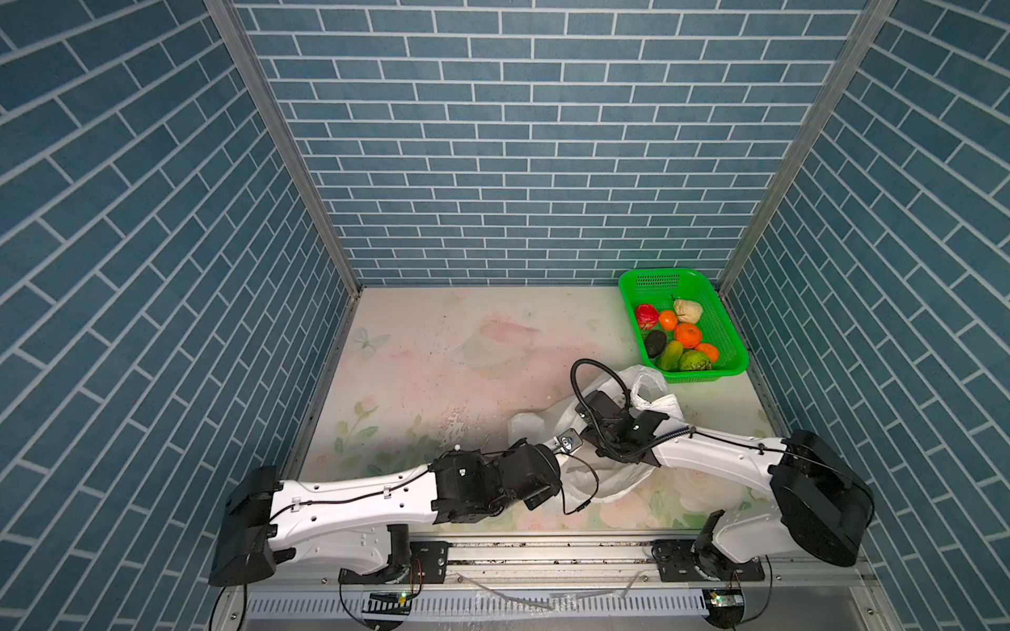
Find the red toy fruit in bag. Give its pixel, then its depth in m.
(647, 316), 1.085 m
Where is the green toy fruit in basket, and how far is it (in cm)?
(690, 359), 98.6 cm
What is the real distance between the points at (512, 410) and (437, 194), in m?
0.597
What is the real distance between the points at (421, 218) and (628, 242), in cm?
60.2
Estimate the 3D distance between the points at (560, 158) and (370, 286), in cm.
73.4
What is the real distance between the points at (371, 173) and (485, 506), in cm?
84.7
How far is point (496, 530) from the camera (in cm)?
79.7
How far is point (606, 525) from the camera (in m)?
0.801
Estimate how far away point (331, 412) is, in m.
0.963
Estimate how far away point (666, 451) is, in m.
0.589
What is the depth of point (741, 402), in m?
0.975
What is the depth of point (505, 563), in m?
0.763
